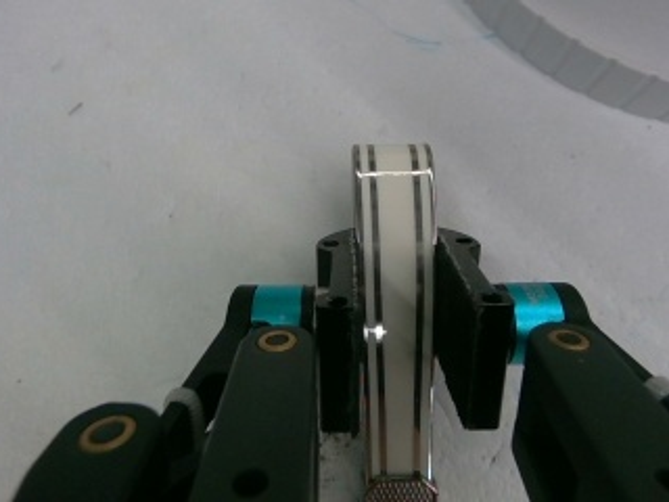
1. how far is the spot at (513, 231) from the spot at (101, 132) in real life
Estimated: 115 mm.
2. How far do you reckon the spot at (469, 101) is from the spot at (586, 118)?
About 31 mm.
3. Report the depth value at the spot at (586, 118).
Around 119 mm.
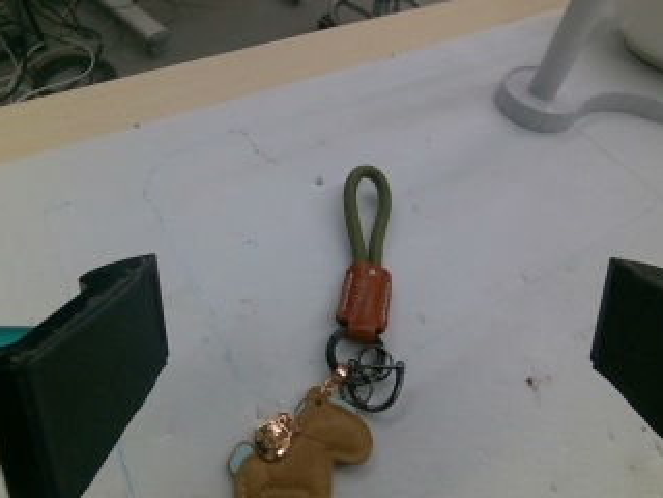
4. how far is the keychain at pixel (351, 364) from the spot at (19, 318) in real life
Estimated: 152 mm.
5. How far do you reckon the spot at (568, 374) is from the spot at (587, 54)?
About 269 mm.
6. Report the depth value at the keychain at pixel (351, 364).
Around 200 mm.
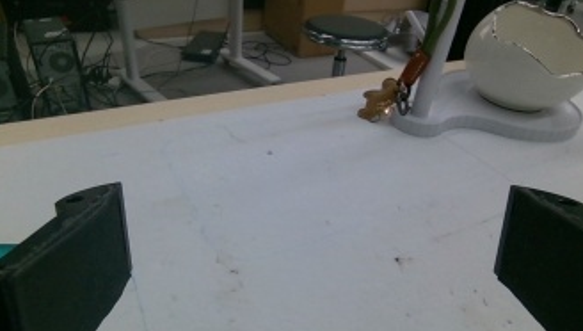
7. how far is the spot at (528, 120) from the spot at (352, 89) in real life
Estimated: 202 mm.
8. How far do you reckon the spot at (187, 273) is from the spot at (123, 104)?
About 1644 mm.
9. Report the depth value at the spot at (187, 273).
Around 241 mm.
